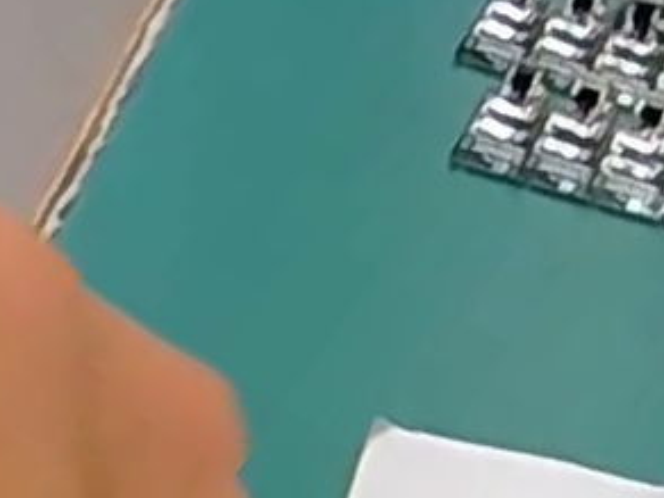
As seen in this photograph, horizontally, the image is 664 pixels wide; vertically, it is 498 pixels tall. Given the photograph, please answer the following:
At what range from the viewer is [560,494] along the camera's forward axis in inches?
7.95

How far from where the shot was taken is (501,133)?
0.835ft

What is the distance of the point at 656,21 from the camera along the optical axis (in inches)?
10.75

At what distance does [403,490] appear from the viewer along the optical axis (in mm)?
210
